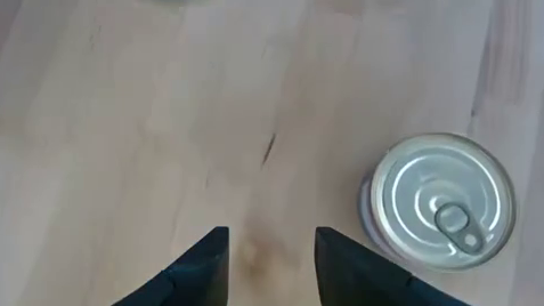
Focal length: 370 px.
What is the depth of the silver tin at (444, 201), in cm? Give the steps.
Actual size ≈ 8.7 cm
Edge pixels: (366, 178), (513, 222)
Apparent size = sqrt((513 - 366)^2 + (222 - 178)^2) = 153 px
Depth = focal length * actual size / apparent size = 370 * 8.7 / 153 = 21.0 cm
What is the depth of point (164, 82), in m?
0.290
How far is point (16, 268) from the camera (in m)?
0.270
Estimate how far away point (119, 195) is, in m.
0.276
